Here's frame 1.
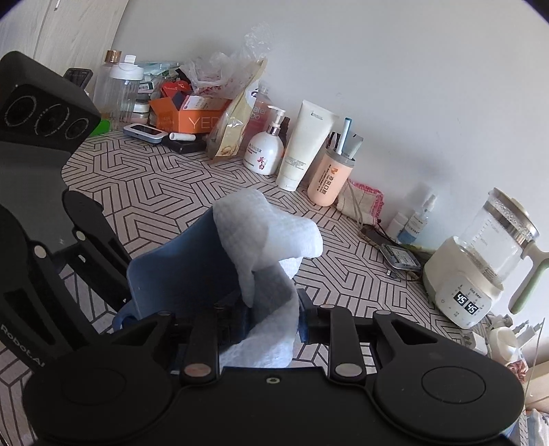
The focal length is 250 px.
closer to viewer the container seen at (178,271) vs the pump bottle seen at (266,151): the container
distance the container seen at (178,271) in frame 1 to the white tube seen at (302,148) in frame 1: 40.2 cm
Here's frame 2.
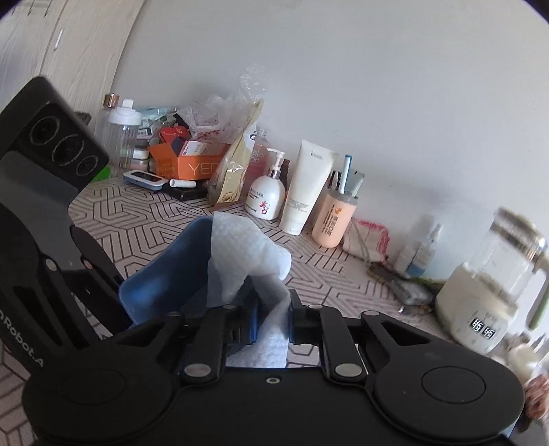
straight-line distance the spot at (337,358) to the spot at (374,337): 2.0 cm
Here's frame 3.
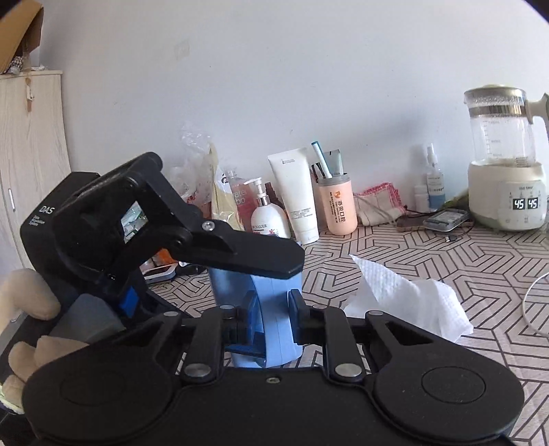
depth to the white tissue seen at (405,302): 20.4 cm
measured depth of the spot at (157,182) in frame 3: 8.3 cm
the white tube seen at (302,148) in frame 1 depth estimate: 47.1 cm
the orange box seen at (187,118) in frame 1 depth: 48.5 cm
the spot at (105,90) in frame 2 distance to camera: 81.9 cm
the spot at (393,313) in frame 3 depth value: 20.8 cm
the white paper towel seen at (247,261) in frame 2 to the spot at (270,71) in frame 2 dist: 63.1 cm
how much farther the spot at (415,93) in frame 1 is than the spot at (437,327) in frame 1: 8.7 cm
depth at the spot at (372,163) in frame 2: 52.0 cm
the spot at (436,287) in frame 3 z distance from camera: 18.8 cm
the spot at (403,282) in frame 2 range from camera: 44.1 cm
